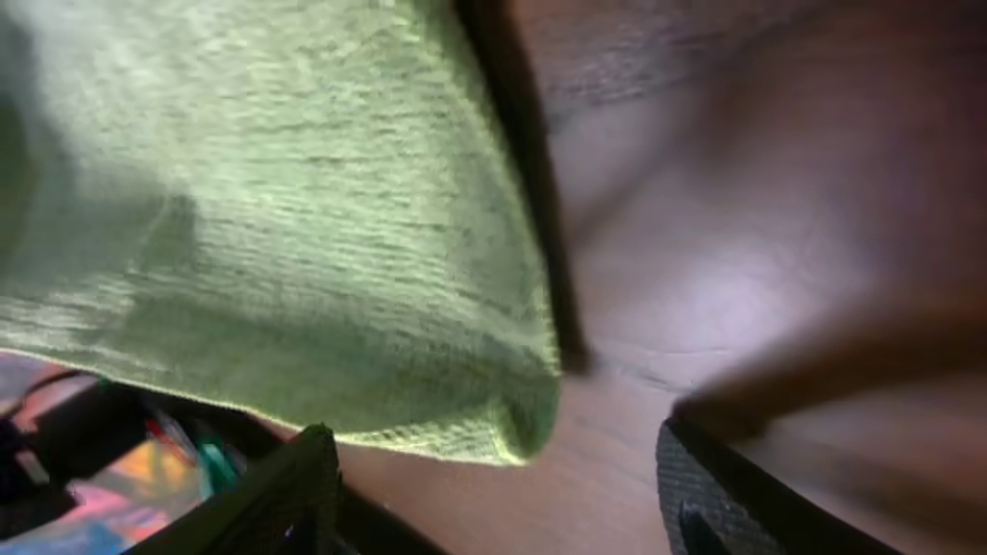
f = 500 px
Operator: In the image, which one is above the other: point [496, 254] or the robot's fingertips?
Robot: point [496, 254]
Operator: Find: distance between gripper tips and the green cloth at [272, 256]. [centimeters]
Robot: 8.6
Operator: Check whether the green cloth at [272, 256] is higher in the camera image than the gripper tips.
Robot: yes
